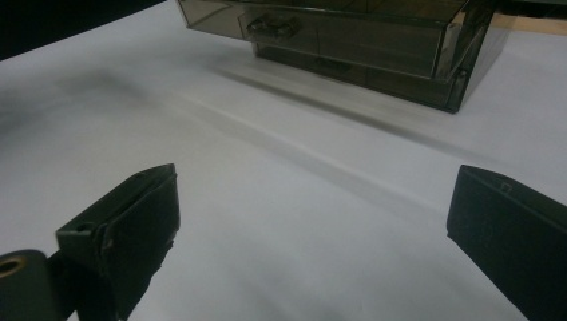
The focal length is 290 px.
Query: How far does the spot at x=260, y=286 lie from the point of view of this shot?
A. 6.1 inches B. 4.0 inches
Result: A.
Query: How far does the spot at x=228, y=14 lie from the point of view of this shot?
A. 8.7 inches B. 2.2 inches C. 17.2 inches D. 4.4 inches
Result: A.
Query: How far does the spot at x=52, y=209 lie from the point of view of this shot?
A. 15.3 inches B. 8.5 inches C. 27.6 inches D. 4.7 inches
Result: B.
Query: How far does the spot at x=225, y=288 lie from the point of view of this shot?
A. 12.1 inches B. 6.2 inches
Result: B.
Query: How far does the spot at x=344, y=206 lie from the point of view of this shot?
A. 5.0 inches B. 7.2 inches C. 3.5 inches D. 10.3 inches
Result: B.
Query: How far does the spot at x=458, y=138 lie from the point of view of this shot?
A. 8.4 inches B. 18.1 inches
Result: A.
